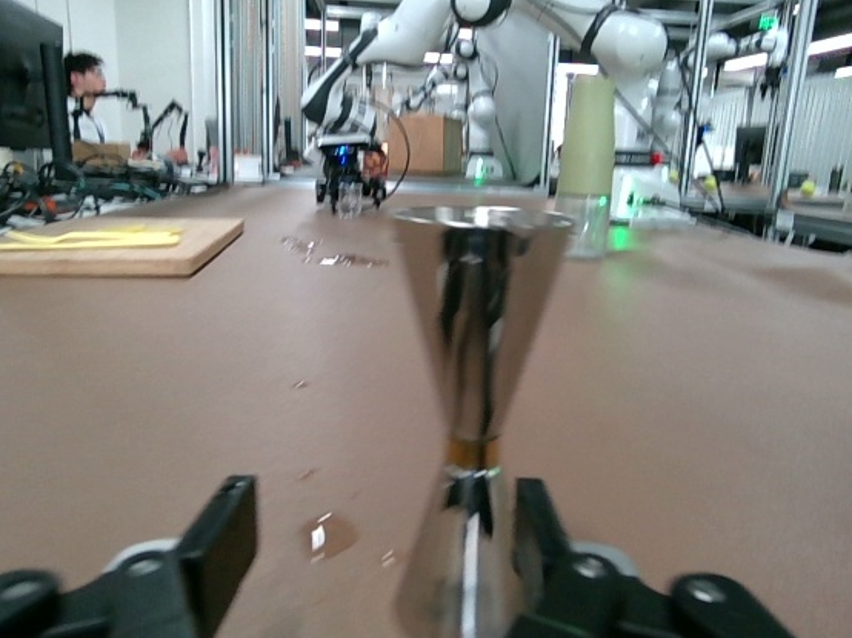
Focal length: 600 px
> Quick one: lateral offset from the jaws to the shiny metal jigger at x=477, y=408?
25 mm right.
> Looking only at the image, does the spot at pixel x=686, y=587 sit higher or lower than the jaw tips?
Lower.
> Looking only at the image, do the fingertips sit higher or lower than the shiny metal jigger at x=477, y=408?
Lower.
